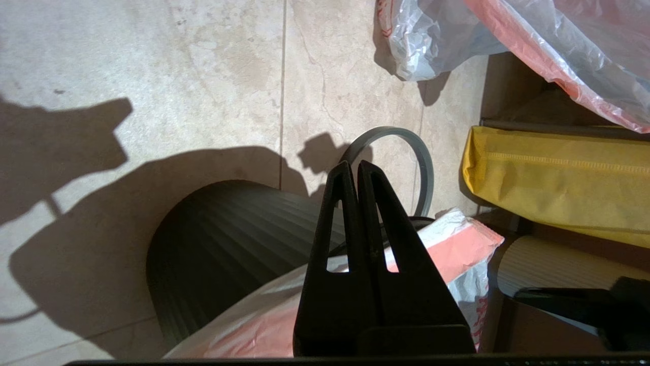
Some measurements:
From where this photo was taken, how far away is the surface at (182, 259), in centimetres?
28.1 cm.

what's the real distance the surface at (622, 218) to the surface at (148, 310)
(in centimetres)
70.9 cm.

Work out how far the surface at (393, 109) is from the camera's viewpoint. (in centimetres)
54.2 cm.

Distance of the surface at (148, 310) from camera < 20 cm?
No.

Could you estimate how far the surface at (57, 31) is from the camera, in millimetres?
273 mm.

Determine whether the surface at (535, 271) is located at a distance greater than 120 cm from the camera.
No.

